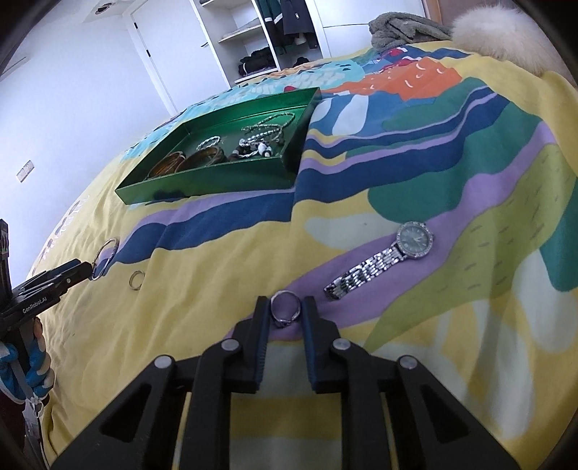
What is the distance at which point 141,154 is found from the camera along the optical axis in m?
0.488

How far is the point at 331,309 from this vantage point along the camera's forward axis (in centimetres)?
10.7

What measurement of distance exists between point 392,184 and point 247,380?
0.482ft

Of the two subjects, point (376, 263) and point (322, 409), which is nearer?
point (322, 409)

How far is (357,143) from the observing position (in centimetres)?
18.2

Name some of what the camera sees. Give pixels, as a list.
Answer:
- silver ring (285, 307)

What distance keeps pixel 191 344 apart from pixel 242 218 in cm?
10.4

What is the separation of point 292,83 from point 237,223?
474 millimetres

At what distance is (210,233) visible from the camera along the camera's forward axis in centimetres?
17.8

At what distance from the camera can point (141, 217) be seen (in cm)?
23.9

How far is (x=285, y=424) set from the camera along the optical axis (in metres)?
0.074

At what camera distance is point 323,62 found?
717 mm

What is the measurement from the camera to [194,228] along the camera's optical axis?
0.189 m

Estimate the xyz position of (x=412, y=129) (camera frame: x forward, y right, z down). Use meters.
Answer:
(0.167, 0.121, -0.109)

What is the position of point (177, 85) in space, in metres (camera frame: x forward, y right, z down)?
(1.736, -1.182, -1.720)

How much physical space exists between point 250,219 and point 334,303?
9.6 centimetres

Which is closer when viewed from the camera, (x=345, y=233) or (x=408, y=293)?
(x=408, y=293)

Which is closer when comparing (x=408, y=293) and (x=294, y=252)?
(x=408, y=293)
